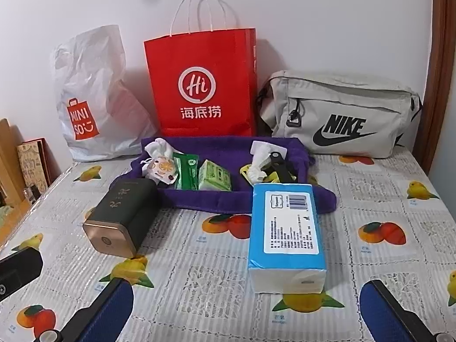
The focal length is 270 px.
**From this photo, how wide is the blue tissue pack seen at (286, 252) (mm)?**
86 millimetres.

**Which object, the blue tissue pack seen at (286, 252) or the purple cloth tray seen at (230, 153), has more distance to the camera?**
The purple cloth tray.

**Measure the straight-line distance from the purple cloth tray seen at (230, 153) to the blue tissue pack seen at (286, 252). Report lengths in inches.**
13.5 inches.

